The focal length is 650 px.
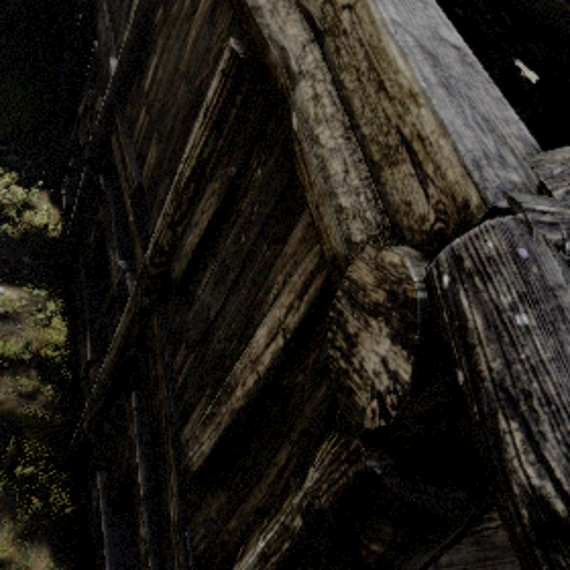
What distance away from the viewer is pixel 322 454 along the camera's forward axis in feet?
8.95

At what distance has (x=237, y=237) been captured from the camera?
3717 mm

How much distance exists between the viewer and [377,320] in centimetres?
232

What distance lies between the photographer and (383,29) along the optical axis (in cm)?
256

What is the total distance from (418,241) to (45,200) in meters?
7.43

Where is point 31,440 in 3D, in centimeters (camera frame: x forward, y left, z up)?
(649, 246, -144)

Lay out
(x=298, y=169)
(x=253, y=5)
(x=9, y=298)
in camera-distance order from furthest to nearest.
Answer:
1. (x=9, y=298)
2. (x=253, y=5)
3. (x=298, y=169)

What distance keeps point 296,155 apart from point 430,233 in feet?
3.29

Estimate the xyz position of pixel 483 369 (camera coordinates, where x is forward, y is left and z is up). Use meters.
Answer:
(1.92, -0.53, -0.21)

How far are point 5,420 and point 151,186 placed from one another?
121 inches

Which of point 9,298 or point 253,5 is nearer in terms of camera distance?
point 253,5

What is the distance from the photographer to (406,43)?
247 cm

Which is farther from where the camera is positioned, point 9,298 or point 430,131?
point 9,298

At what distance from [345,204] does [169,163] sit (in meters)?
2.72

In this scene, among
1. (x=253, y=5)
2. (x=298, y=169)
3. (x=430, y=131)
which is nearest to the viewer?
(x=430, y=131)

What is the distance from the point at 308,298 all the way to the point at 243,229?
0.86 meters

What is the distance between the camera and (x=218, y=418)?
3610mm

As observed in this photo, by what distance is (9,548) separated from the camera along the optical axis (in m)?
6.12

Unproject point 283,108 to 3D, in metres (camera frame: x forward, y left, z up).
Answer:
(3.19, 0.01, 0.90)

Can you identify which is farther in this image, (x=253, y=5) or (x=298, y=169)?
(x=253, y=5)

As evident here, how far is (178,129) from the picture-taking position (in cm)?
484

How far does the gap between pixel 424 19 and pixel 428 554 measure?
2081mm

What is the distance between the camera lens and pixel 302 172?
2.97 metres
